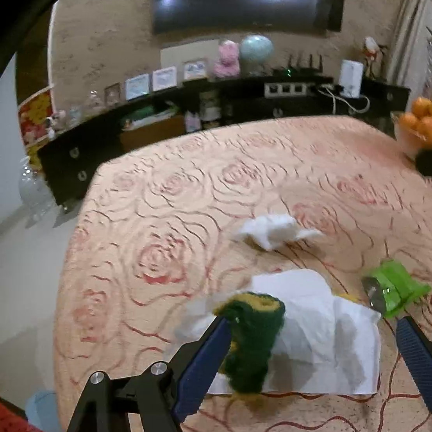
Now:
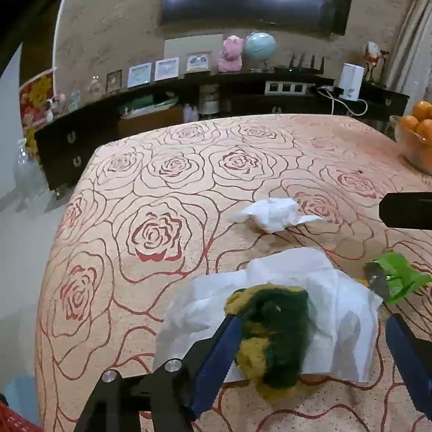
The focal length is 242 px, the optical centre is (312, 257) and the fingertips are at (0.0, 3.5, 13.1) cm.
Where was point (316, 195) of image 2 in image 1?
[315, 205]
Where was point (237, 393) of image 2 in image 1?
[241, 407]
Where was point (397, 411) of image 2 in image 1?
[393, 421]
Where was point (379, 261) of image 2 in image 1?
[375, 275]
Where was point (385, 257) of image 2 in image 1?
[383, 269]
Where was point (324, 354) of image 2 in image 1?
[321, 369]
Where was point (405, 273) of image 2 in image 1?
[402, 286]
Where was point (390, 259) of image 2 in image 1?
[388, 271]
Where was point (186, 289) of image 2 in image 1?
[190, 310]
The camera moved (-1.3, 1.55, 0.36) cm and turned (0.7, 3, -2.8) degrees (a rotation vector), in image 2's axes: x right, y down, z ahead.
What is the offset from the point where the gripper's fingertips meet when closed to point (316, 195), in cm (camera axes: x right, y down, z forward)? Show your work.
Match in image 1: (315, 205)
Lens distortion: too large to triangulate
Estimated depth: about 27.9 cm
Right of the camera: about 0.4 cm
Down from the camera: about -7.4 cm
From the fingertips = (right, down, depth) - fingertips = (0.4, -7.4, 27.9) - (0.0, 3.5, 13.1) = (0.4, -10.9, 14.8) cm
Is that point where the fingertips would close? no
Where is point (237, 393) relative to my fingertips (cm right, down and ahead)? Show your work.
Match in image 1: (241, 407)
Lens distortion: too large to triangulate
Estimated depth: about 12.4 cm
Right of the camera: about -4.5 cm
Down from the camera: about 8.2 cm
From the fingertips = (right, down, depth) - fingertips = (-4.5, 8.2, 12.4) - (0.0, 3.5, 13.1) = (-4.5, 4.7, -0.7) cm
Is that point where the fingertips would close? no
